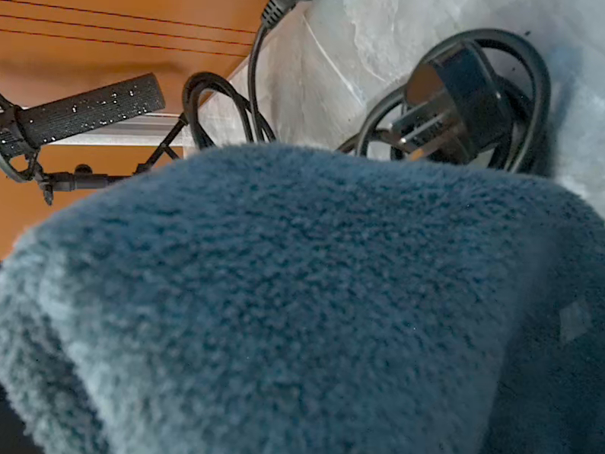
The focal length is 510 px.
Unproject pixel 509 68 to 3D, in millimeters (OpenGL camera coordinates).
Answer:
(88, 62, -216)

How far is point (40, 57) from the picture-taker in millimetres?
613

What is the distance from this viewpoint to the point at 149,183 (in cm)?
7.4

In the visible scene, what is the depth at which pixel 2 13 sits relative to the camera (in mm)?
502

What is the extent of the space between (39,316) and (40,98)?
2.568 ft

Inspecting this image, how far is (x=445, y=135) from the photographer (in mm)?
199

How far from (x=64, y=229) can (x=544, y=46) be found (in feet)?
0.647

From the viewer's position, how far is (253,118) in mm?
481

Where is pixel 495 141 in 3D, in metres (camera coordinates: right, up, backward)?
(0.075, 0.031, -0.196)

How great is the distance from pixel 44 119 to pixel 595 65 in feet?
1.948

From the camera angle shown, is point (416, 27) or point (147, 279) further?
point (416, 27)

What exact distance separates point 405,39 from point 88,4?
0.317 m

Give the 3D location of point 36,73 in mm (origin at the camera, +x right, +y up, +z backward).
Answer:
(-304, 161, -658)

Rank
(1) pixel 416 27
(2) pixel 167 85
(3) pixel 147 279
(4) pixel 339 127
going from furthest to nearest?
(2) pixel 167 85 > (4) pixel 339 127 > (1) pixel 416 27 > (3) pixel 147 279

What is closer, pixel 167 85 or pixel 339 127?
pixel 339 127

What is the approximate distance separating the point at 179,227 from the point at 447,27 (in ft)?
0.753

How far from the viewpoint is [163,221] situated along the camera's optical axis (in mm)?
69

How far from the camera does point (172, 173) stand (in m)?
0.075

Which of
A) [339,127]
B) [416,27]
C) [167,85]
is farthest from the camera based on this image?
[167,85]

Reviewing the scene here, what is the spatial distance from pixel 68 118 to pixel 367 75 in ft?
1.401

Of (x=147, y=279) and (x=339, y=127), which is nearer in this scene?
(x=147, y=279)

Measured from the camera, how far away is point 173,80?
68.7cm

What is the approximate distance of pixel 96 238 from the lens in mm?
67
